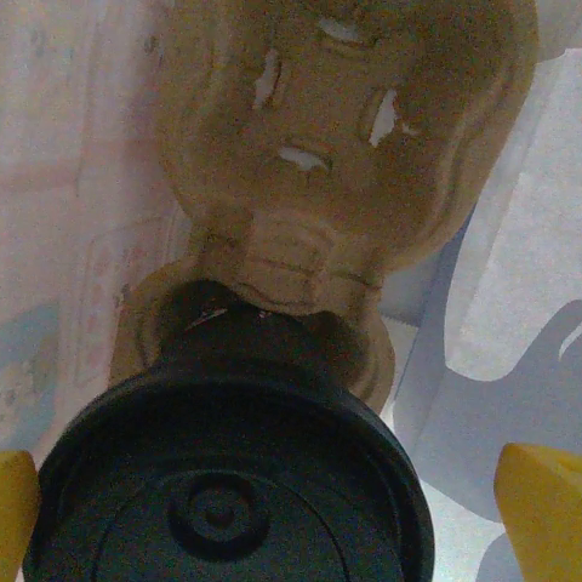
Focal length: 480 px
How far is the black lid at pixel column 226, row 486 from where the picture was taken in cm? about 8 cm
